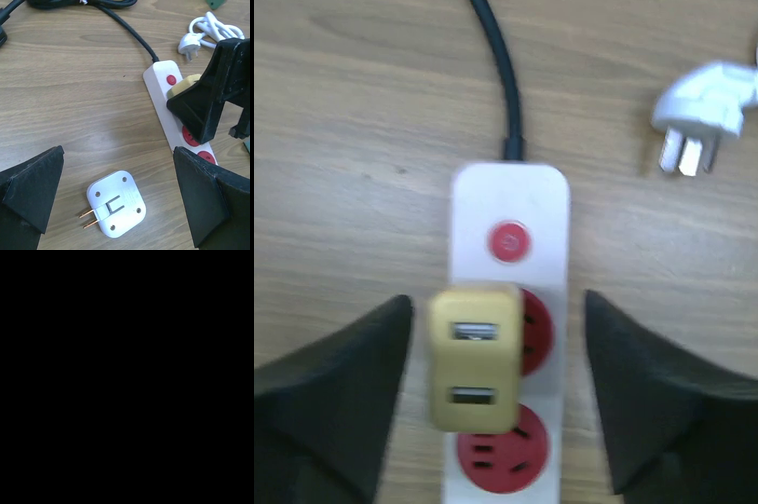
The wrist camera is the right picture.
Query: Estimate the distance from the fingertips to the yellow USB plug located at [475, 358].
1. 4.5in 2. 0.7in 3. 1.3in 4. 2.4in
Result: 3
